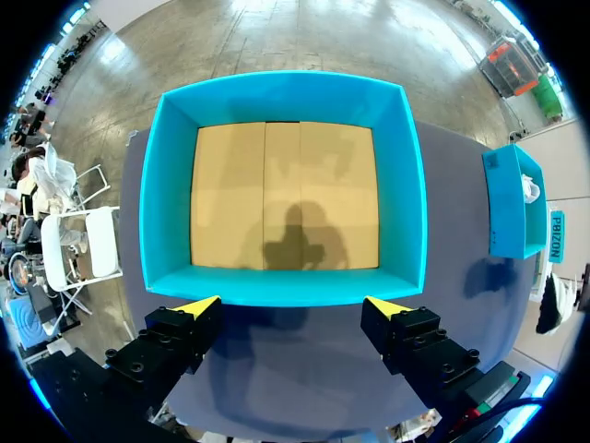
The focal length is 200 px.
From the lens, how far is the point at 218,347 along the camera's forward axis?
1.123 ft

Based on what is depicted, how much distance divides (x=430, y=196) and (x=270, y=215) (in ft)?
1.115

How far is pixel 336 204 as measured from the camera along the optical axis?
339 mm

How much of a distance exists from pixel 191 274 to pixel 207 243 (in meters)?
0.076

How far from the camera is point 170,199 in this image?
268 mm

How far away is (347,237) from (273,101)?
10.51 inches

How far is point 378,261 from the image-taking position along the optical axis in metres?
0.341

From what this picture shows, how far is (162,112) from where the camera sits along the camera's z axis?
8.22 inches

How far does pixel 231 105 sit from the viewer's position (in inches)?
10.71

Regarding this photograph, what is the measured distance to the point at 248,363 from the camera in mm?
343

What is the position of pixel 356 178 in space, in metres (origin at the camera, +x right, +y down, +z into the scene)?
(0.116, -0.088, 0.340)

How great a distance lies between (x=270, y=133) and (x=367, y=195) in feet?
0.705

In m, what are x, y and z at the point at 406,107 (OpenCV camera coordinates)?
(0.159, -0.168, 0.204)

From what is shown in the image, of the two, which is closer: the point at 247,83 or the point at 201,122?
the point at 247,83

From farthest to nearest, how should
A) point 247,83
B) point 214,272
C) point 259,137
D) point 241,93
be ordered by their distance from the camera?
point 259,137 > point 214,272 > point 241,93 > point 247,83

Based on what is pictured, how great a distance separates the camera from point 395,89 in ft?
0.673

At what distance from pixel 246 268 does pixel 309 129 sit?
0.925 ft

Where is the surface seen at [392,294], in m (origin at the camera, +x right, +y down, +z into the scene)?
(0.119, 0.083, 0.203)

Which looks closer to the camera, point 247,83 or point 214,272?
point 247,83

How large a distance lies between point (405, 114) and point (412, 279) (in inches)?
9.00

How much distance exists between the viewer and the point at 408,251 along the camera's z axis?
0.238m

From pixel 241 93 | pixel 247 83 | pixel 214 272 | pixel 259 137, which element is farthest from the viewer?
pixel 259 137

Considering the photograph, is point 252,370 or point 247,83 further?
point 252,370
